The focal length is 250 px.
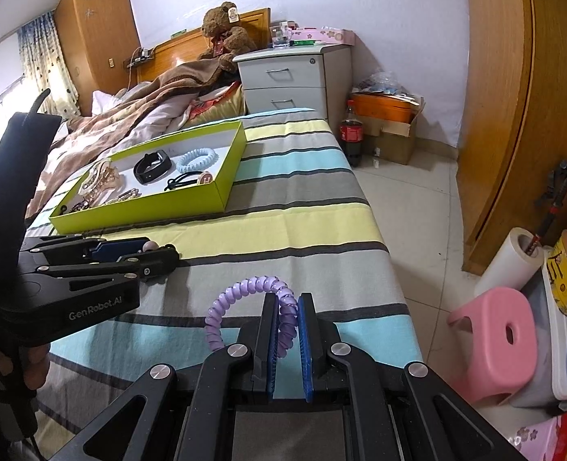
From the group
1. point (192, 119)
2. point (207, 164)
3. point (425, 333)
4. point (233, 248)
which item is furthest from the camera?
point (192, 119)

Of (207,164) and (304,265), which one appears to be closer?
(304,265)

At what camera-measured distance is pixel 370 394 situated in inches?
2.02

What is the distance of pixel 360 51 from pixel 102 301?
4.638 ft

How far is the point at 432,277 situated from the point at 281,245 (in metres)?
0.70

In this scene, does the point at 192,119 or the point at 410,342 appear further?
the point at 192,119

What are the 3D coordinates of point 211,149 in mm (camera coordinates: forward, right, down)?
(307, -95, -107)

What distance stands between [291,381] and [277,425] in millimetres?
25

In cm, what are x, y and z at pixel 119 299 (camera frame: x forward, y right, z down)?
(10.0, -8.0, 3.3)

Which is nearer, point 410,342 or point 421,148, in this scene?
point 410,342

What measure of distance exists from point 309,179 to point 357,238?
0.292 ft

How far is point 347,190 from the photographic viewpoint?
22.0 cm

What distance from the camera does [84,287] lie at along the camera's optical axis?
9.3cm

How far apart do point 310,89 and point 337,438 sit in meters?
1.02

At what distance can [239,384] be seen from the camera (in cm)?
6.4

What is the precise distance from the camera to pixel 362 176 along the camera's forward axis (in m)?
1.09

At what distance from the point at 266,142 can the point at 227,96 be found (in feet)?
2.83

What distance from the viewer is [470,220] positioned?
2.067 ft

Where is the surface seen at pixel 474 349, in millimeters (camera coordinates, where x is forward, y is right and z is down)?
(377, 415, 252)

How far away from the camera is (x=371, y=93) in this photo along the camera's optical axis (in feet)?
3.32

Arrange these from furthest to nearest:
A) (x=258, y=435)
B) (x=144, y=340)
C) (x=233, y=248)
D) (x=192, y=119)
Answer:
(x=192, y=119)
(x=233, y=248)
(x=144, y=340)
(x=258, y=435)

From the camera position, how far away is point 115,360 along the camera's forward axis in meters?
0.13

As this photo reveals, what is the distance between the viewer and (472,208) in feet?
2.06
